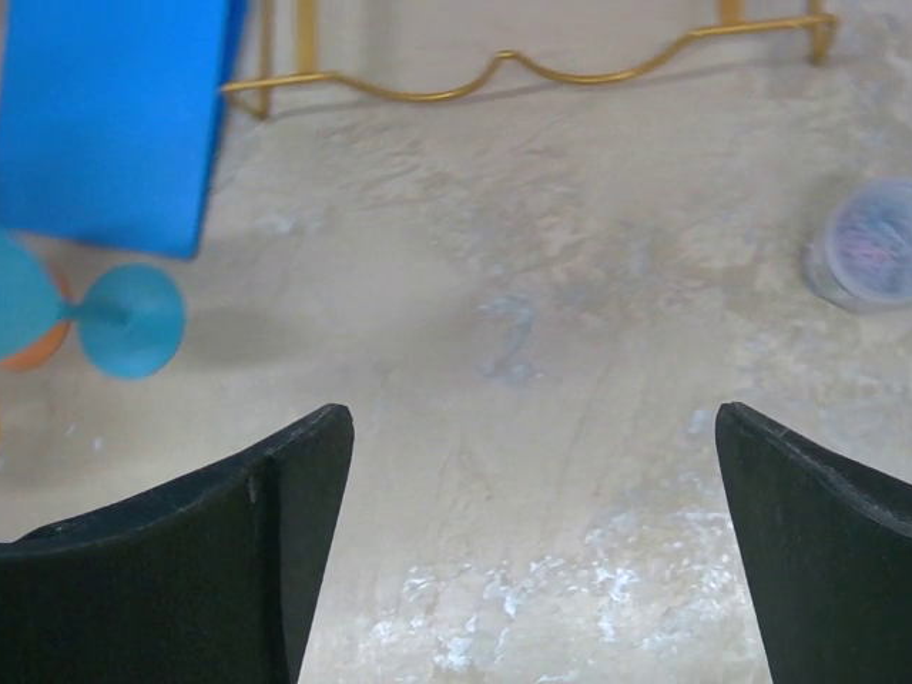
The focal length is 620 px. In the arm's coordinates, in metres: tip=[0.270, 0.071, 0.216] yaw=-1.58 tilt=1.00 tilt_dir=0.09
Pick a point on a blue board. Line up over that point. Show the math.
Blue board: at (114, 74)
Spot straight below the gripper: (594, 411)
Gap right in the image: about -0.307 m
Gap up in the image: about 0.218 m
Image right, in the arm's axes = (cos(yaw), sin(yaw)) = (cos(-1.58), sin(-1.58)) = (-0.009, -1.000)
Image up, in the arm's axes = (-sin(yaw), cos(yaw)) = (1.000, -0.009)
Move = gap right * image right + gap up * image up = -0.307 * (-0.009, -1.000) + 0.218 * (1.000, -0.009) = (0.221, 0.305) m
Goal = tip + move = (0.270, 0.071) + (0.221, 0.305) = (0.491, 0.376) m
Distance to move = sqrt(0.221^2 + 0.305^2) = 0.377 m
Already lined up (within 0.02 m)? 0.377 >= 0.02, so no
